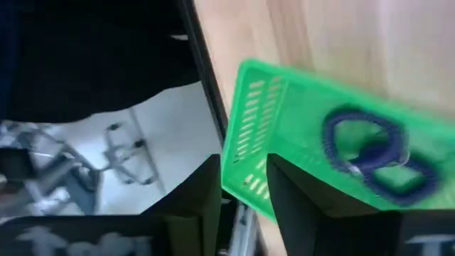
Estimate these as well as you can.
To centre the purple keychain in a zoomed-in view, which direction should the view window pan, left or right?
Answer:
right
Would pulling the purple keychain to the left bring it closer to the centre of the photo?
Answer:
yes
